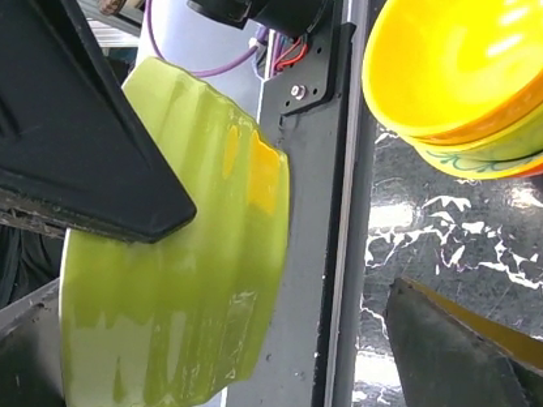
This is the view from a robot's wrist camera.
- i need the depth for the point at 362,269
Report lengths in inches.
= 15.3
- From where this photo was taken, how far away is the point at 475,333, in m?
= 0.101
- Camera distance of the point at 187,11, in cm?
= 78.8
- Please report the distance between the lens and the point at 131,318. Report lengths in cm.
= 10.6
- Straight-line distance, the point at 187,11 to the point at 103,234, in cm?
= 76.1
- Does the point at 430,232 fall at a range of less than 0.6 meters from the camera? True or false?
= true
